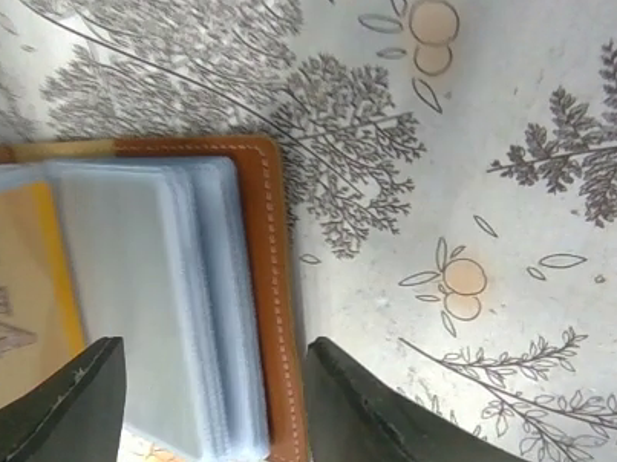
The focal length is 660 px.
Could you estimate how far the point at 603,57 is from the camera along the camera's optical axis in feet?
0.465

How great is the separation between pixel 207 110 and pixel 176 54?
0.058ft

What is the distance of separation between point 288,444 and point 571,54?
13.0 centimetres

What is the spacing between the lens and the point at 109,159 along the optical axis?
201 millimetres

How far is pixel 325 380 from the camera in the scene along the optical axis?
0.395 ft

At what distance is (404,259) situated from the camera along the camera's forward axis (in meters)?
0.173

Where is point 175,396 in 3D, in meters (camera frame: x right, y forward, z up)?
(-0.040, 0.195, -0.050)

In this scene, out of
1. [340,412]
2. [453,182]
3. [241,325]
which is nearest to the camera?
[340,412]

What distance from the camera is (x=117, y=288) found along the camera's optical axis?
0.196 m

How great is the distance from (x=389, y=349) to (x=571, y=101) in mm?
76

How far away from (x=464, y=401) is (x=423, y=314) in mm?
26

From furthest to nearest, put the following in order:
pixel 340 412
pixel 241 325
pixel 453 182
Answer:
pixel 241 325 > pixel 453 182 > pixel 340 412

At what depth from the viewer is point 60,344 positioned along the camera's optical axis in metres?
0.208

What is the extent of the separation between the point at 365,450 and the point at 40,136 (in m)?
0.169

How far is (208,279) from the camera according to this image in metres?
0.185

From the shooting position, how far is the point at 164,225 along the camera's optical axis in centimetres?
17.5

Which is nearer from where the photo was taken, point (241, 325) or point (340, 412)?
point (340, 412)

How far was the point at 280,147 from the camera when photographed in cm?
17.7

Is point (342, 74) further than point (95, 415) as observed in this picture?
Yes

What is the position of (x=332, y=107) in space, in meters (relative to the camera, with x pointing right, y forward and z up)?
(0.005, 0.168, 0.030)

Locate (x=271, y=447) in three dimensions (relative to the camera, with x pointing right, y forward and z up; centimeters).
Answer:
(-1.2, 20.4, -6.8)

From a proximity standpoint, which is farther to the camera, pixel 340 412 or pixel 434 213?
pixel 434 213

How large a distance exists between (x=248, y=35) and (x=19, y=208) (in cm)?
8.6
